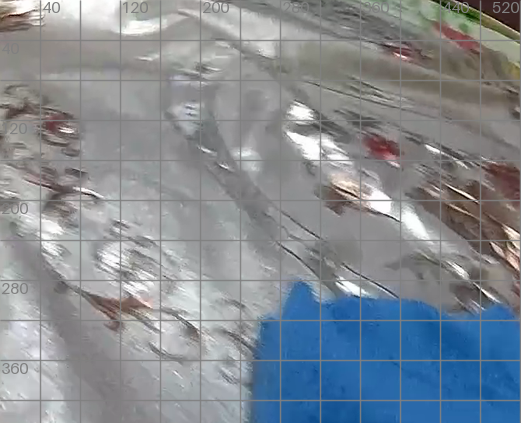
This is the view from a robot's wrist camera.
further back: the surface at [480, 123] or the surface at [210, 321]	the surface at [480, 123]
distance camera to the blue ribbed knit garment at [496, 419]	9.0 in
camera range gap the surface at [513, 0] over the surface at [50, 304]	64.0 in
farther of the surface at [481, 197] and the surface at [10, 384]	the surface at [481, 197]
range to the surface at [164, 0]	18.7 in
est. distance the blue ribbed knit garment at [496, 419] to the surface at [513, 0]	78.1 in
